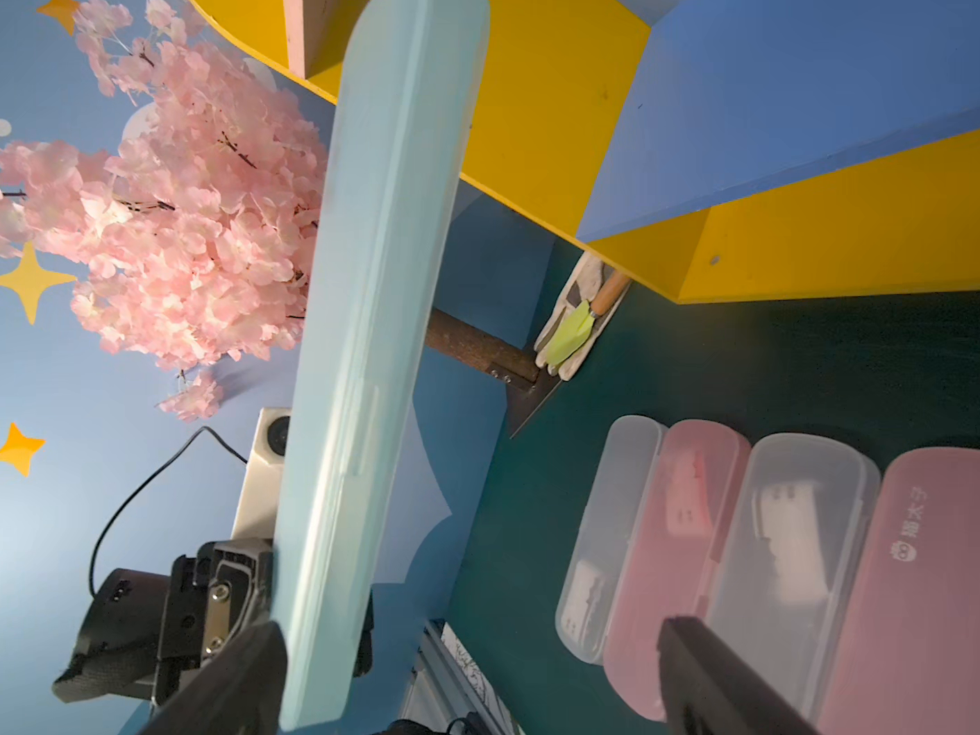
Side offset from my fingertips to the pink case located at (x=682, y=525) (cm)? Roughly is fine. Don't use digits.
Right eighteen centimetres
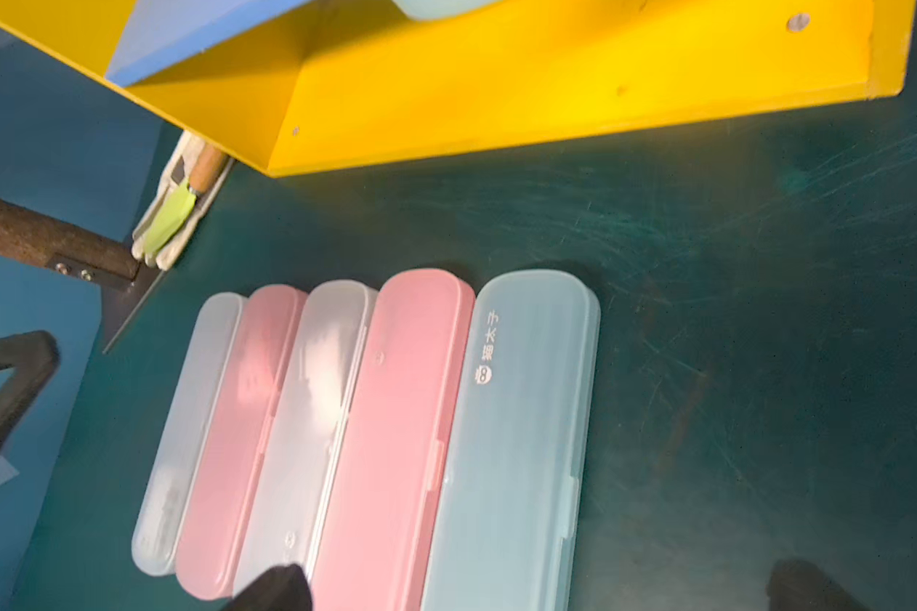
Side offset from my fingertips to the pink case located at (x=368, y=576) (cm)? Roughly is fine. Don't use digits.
Left nine centimetres
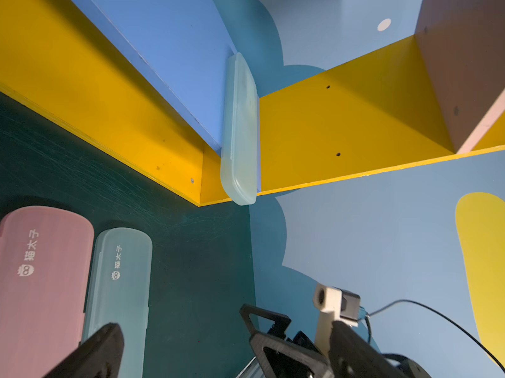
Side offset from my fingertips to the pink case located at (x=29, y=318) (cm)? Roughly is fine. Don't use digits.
Left seventeen centimetres
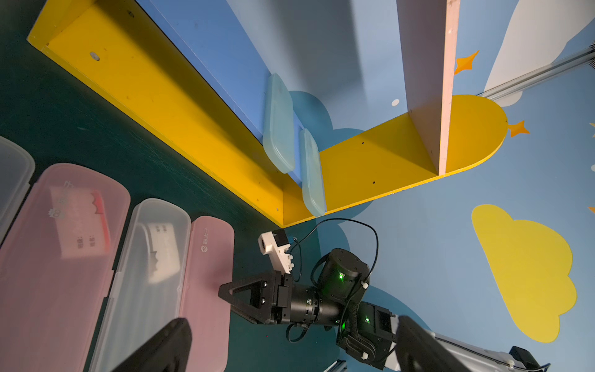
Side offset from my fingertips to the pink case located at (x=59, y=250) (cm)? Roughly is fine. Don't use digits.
Left twenty-two centimetres
